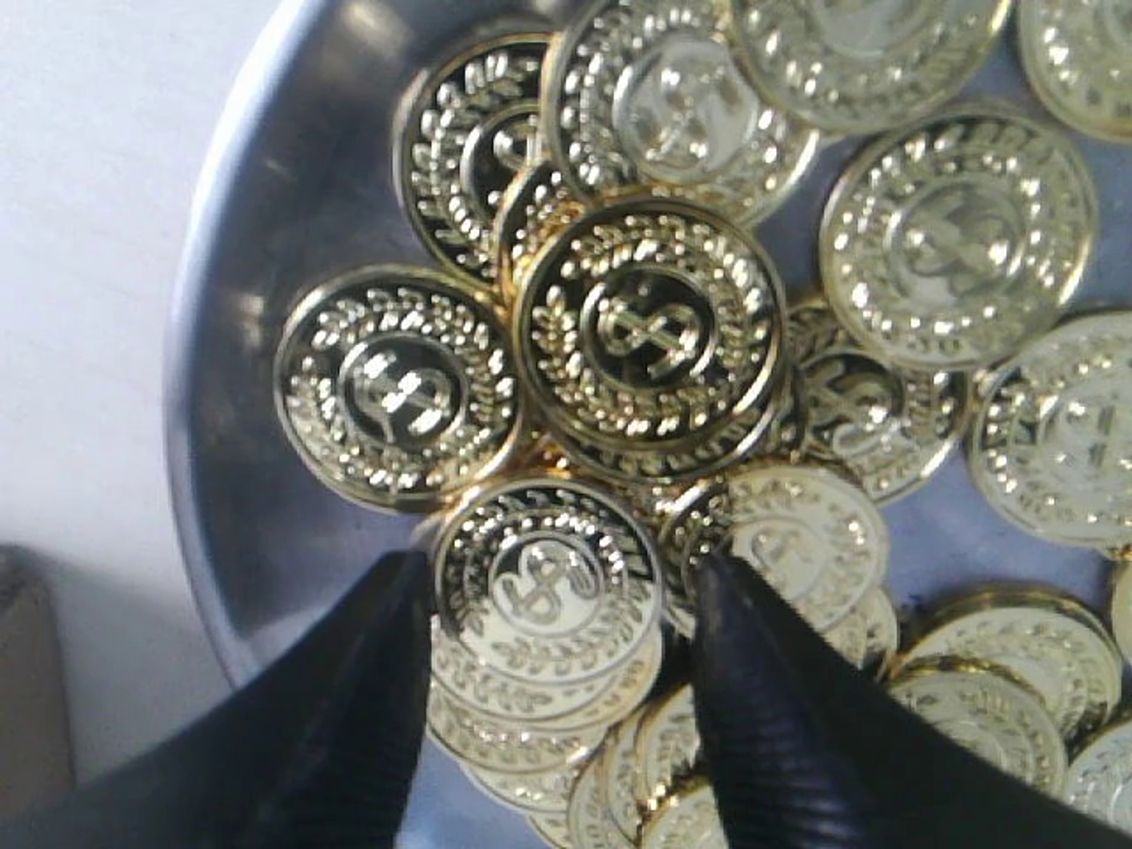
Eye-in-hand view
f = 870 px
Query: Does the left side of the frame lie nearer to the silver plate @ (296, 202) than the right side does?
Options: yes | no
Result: yes
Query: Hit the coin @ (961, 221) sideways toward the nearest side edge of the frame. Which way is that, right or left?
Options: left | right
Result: right
